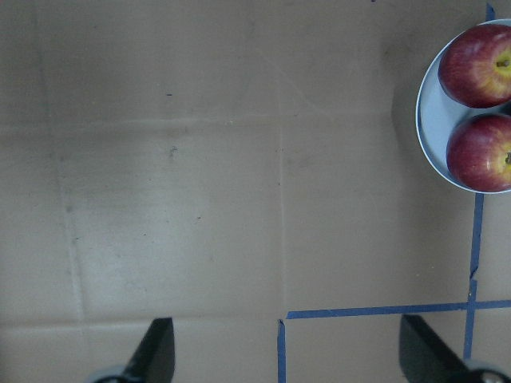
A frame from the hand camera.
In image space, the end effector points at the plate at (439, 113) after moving up.
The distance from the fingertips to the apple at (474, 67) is 31 cm.
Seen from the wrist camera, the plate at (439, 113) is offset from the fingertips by 18 cm to the right.
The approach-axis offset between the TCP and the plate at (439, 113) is 26 cm.
